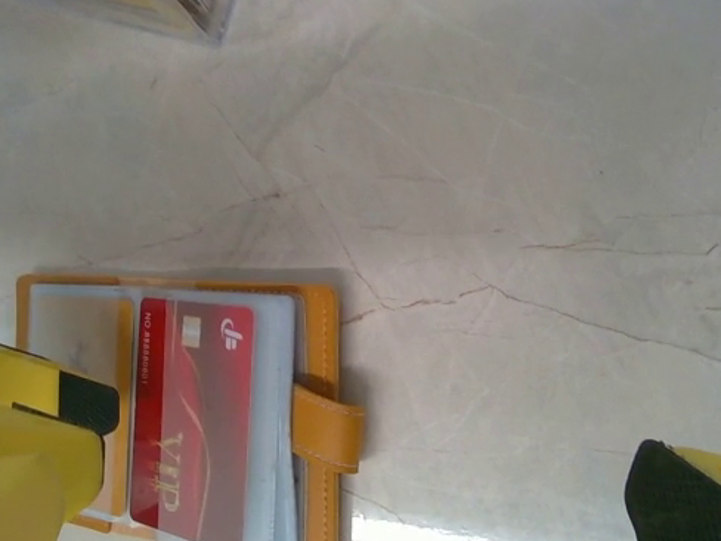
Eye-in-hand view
Measure the red VIP credit card at (x=195, y=348) for me, longest side. [meters] Answer: 0.085m
